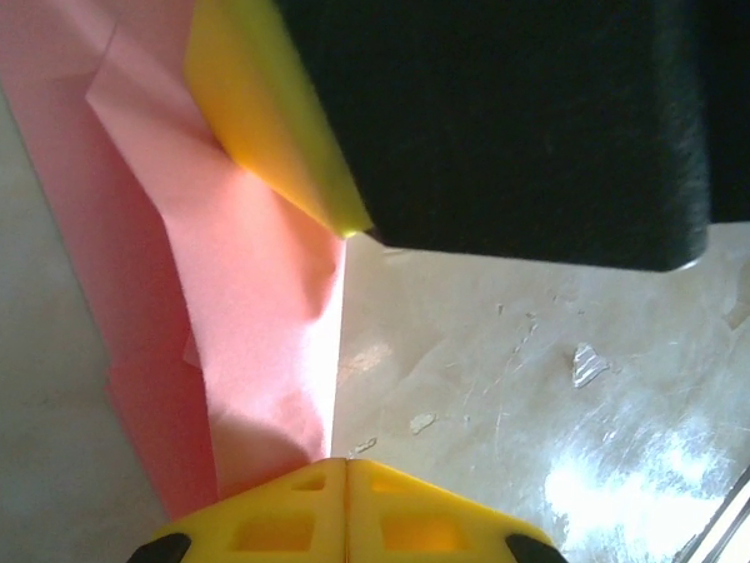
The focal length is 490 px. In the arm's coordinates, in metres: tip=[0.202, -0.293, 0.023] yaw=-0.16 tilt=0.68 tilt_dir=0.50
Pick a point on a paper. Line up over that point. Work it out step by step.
Paper: at (253, 314)
Where the gripper would land: (319, 465)
Error right in the image: about -0.017 m
Error up in the image: about 0.033 m
Image right, in the arm's axes = (cos(yaw), sin(yaw)) = (cos(-0.16), sin(-0.16)) = (0.987, -0.159)
Image up, in the arm's axes = (-sin(yaw), cos(yaw)) = (0.159, 0.987)
Move = error right * image right + error up * image up = -0.017 * (0.987, -0.159) + 0.033 * (0.159, 0.987) = (-0.012, 0.035) m
Goal = tip + move = (0.202, -0.293) + (-0.012, 0.035) = (0.190, -0.258) m
Length of the move = sqrt((-0.012)^2 + 0.035^2) = 0.037 m
Lined up already (within 0.02 m)? 0.037 >= 0.02, so no
